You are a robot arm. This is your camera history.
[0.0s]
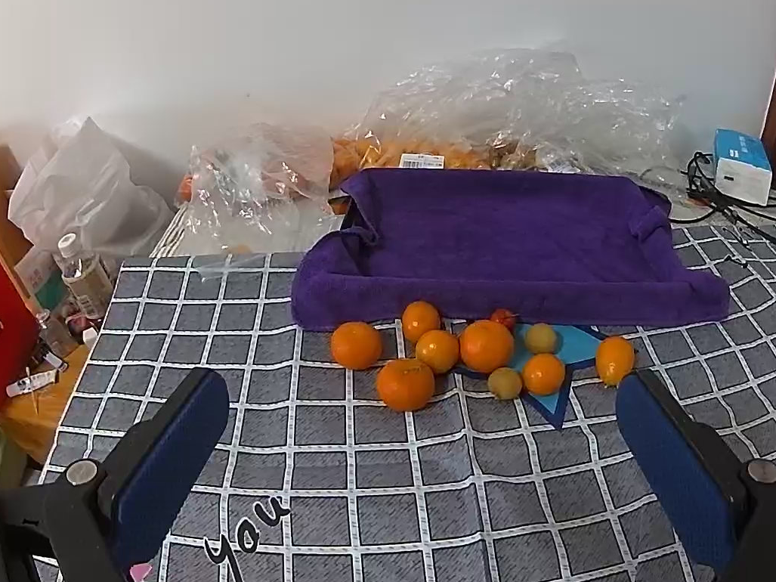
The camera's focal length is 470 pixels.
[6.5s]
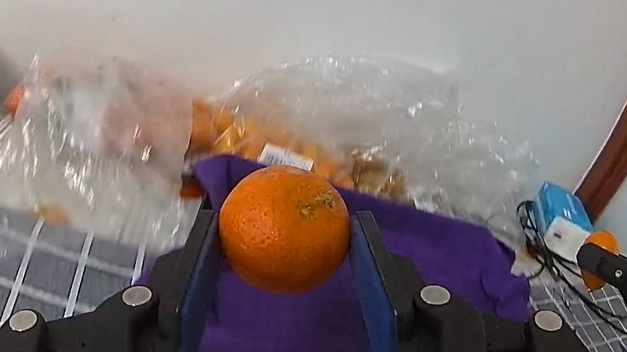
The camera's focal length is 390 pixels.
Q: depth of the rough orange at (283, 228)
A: about 10.2 cm
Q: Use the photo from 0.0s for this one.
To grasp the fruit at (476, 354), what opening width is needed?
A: about 4.1 cm
